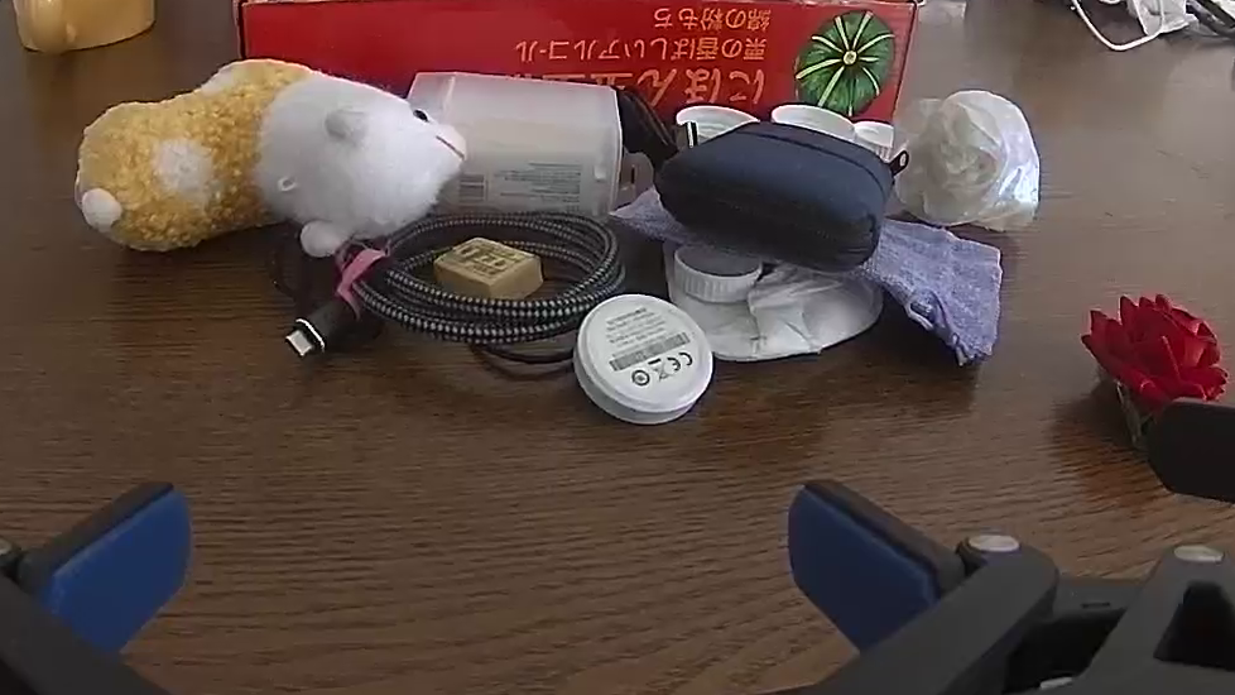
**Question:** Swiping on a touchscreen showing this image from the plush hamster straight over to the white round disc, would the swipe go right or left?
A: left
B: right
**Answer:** B

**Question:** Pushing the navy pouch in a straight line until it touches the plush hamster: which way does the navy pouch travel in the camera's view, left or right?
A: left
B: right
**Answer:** A

